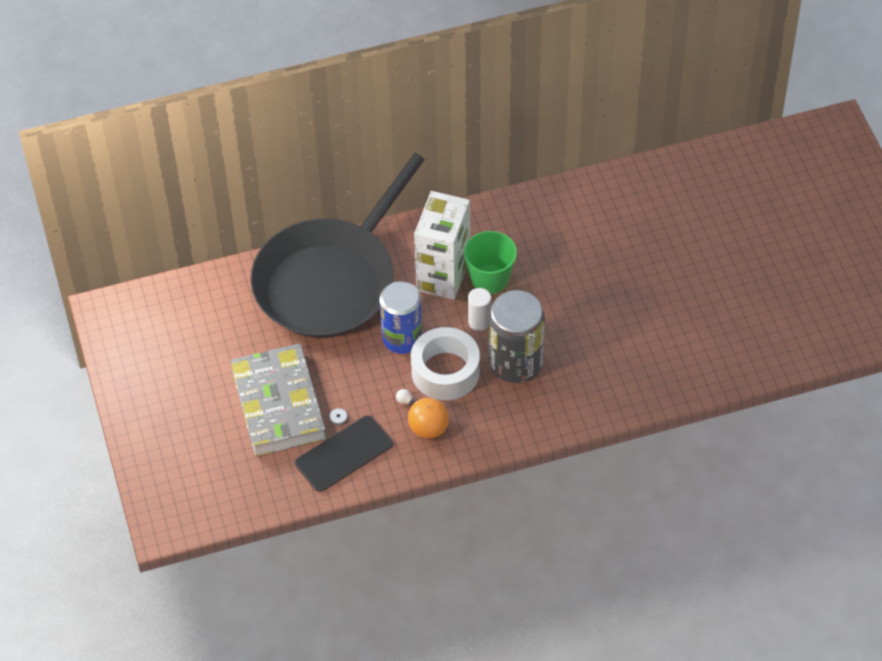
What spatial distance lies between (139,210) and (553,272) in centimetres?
80.5

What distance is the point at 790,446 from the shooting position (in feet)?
14.598

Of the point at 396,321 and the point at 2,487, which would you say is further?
the point at 2,487

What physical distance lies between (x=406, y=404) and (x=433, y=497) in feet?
2.118

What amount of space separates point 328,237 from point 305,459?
0.437 m

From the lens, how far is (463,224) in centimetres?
382.6

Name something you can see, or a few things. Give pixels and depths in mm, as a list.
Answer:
- gear (338, 417): 3769 mm
- can (400, 317): 3756 mm

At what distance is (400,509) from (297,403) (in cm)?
68.0

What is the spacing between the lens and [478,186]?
4.483m

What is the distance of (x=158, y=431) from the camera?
3771mm

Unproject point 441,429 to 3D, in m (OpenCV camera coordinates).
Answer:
(0.001, 0.159, 3.724)

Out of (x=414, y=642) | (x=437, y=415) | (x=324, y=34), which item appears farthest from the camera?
(x=324, y=34)

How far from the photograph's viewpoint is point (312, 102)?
413.8 cm

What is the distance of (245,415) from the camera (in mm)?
3785

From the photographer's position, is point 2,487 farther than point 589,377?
Yes

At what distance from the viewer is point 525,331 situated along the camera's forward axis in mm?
3694

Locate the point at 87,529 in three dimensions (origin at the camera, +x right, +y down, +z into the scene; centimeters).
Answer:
(-66.3, 37.4, 437.0)

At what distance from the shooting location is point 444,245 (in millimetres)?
3791
